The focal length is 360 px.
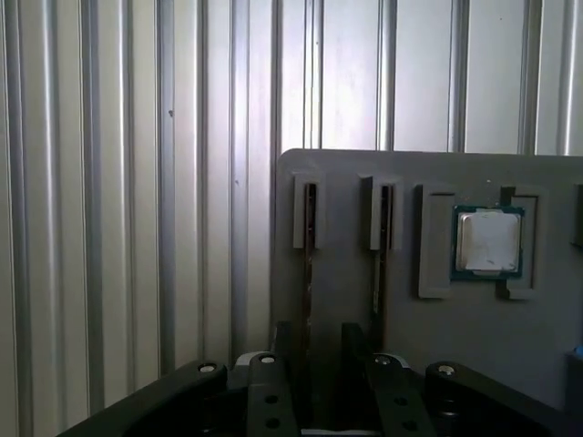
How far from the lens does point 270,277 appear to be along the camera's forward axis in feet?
0.641

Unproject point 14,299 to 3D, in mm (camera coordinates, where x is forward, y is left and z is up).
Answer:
(196, 153, -42)

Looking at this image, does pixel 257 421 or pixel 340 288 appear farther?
pixel 340 288

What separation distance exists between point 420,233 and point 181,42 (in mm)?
159

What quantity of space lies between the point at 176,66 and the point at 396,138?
0.405 feet

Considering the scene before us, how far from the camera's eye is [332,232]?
0.186m

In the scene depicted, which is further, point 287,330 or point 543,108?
point 543,108

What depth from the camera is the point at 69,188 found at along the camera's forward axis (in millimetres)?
193

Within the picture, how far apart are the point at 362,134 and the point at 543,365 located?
160 mm

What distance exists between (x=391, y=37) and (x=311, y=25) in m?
0.043

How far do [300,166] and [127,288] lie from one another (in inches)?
4.52

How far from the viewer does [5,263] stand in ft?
0.638

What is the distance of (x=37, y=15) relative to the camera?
0.187 m

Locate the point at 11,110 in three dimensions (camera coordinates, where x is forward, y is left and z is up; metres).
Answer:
(0.190, 0.150, 0.060)

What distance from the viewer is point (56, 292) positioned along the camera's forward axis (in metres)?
0.196

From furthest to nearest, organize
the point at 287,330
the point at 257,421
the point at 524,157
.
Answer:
the point at 524,157, the point at 287,330, the point at 257,421

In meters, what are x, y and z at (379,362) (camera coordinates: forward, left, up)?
(0.111, -0.027, -0.043)

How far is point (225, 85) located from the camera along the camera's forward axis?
0.625ft

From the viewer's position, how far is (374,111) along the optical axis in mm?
192

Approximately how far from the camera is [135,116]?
0.191m

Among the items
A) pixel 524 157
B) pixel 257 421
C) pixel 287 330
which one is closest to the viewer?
pixel 257 421

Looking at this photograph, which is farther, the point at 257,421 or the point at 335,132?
the point at 335,132

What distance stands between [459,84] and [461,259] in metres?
0.094
